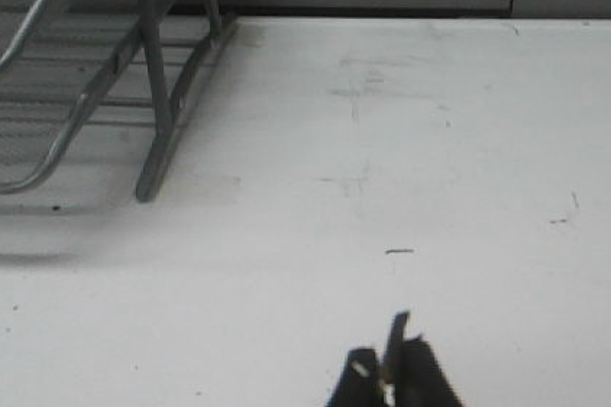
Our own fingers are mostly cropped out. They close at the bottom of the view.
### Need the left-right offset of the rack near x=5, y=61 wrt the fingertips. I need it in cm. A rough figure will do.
17 cm to the left.

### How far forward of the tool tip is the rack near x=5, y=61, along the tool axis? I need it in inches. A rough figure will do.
9 in.

